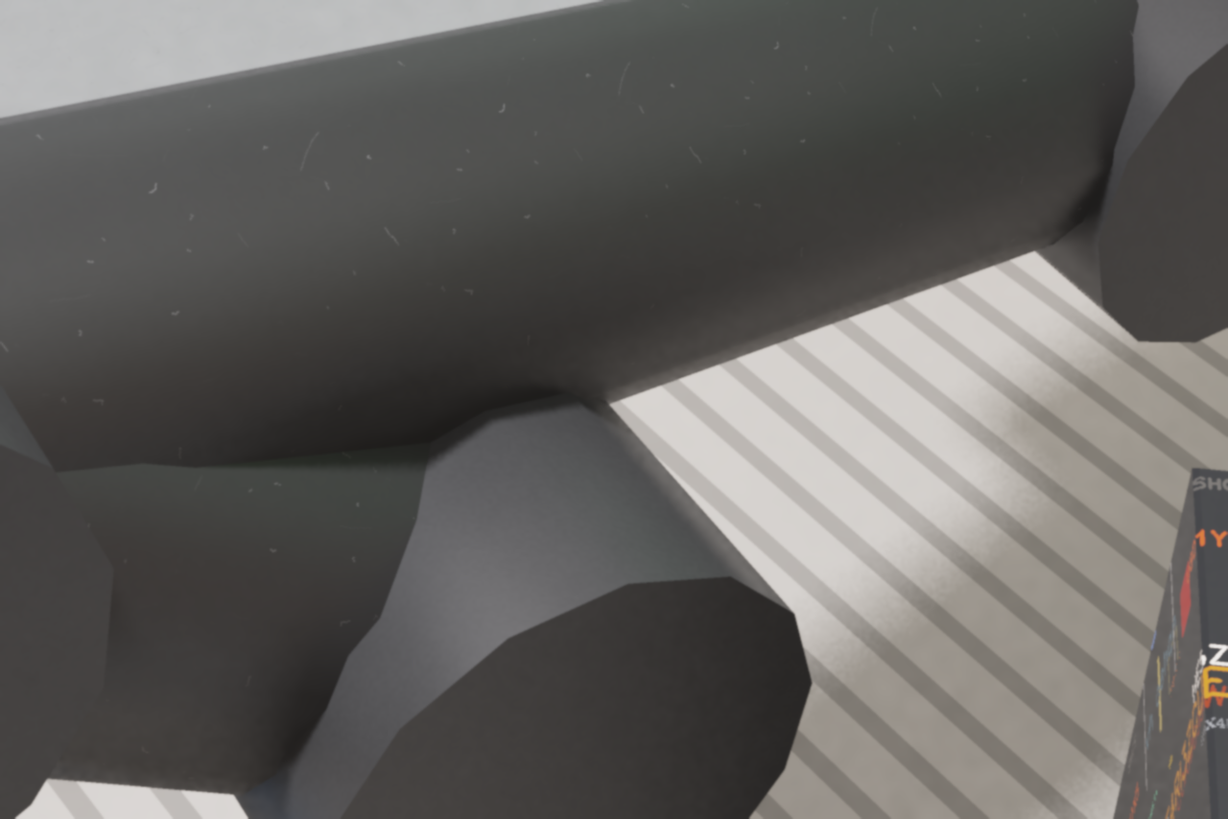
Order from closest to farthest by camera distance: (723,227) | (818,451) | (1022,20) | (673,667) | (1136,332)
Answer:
(673,667) → (723,227) → (1022,20) → (1136,332) → (818,451)

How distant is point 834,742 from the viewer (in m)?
0.576

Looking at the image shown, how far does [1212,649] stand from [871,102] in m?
0.112

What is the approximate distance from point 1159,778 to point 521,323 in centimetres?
10.5

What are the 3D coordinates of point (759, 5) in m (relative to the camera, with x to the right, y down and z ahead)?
(0.022, -0.062, 0.378)

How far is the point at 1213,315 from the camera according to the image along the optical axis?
0.469 meters

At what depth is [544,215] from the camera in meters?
0.327

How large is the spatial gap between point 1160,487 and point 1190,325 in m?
0.178

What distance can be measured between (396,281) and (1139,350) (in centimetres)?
40.6

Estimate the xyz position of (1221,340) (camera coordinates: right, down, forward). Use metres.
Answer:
(0.167, -0.019, 0.679)

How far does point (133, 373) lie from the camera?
281mm

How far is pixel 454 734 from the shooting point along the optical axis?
1.009 ft

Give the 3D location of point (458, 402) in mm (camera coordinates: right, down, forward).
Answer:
(-20, -1, 324)

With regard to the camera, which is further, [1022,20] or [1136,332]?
[1136,332]

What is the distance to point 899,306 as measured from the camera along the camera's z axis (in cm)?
69.0

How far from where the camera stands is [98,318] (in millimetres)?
279

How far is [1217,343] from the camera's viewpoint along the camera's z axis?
2.226ft

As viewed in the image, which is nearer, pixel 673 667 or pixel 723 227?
pixel 673 667

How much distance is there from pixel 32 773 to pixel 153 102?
86 mm

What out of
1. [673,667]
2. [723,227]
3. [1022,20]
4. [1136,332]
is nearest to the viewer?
[673,667]

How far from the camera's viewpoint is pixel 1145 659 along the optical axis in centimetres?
59.5

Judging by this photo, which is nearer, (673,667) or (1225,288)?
(673,667)

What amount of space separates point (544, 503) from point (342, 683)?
0.113ft
